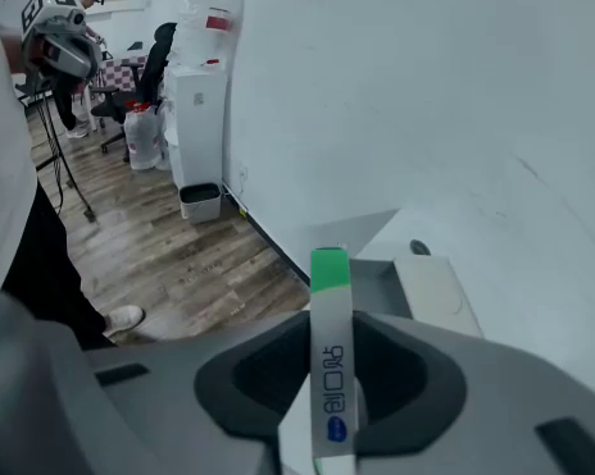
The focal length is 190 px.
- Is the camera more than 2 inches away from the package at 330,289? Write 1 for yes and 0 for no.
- 1
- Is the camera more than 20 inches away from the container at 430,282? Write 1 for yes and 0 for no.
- 0
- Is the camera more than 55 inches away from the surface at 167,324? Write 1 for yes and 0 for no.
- 0
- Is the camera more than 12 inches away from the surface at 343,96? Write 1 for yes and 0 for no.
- 1
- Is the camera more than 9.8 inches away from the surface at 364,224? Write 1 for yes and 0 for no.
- 1
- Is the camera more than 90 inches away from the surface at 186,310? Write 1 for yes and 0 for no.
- 0
